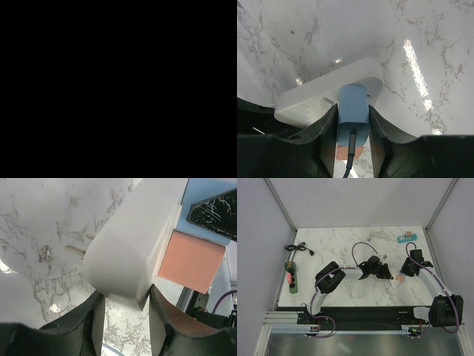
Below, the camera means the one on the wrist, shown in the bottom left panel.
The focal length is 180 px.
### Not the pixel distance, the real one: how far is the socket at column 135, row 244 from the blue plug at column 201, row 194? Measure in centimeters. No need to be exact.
About 7 centimetres

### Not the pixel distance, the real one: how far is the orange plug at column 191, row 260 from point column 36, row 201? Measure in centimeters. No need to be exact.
About 13 centimetres

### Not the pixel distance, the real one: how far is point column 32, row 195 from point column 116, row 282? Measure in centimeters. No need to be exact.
About 9 centimetres

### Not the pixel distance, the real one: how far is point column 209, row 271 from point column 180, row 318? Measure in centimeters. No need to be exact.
About 8 centimetres

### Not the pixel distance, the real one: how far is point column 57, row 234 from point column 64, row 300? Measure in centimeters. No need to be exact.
About 5 centimetres

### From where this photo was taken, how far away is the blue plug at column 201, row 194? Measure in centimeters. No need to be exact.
About 13 centimetres

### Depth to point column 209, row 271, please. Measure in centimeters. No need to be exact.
About 15 centimetres

